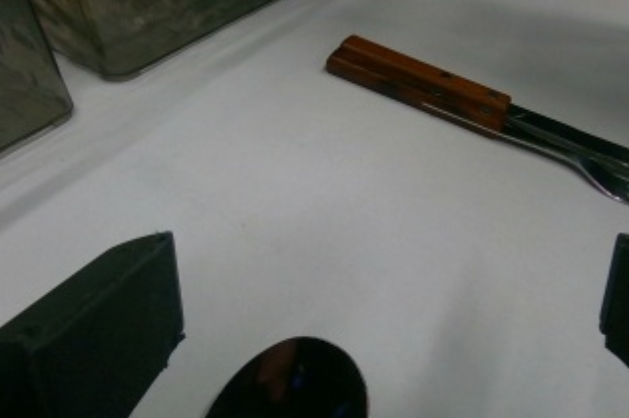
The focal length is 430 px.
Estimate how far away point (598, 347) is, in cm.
14.9
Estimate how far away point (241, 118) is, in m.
0.203
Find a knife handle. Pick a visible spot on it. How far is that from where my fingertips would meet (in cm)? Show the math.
Where the fingertips would meet: at (389, 247), depth ≈ 11.4 cm
Knife handle: at (440, 94), depth ≈ 22.1 cm
Forward = object depth - fingertip depth = 22.1 - 11.4 = 10.7 cm
Right of the fingertips ≈ 3.6 cm
Down from the fingertips ≈ -7.1 cm
Distance = √(forward² + right² + down²) = √(10.7² + 3.6² + (-7.1)²) = 13.3 cm
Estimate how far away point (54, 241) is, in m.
0.148
